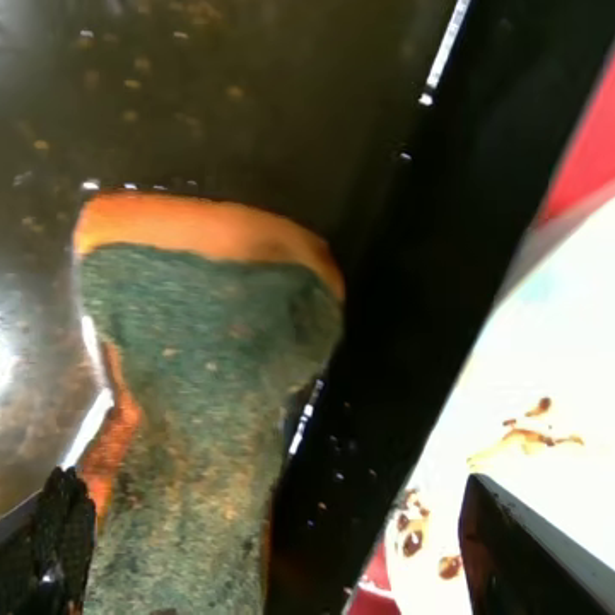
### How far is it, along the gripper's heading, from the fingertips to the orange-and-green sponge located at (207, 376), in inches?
About 0.5 in.

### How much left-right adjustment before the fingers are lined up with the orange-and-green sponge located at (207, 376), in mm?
Left 11 mm.

